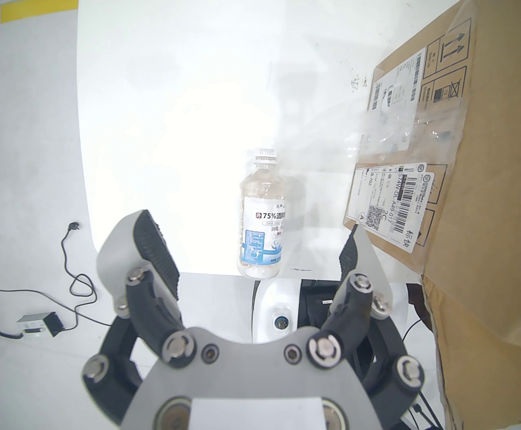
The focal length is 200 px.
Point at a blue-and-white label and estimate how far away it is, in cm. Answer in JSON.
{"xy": [263, 220], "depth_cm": 25.1}
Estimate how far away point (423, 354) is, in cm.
117.6
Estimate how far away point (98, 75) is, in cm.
25.9
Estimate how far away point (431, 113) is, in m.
0.153
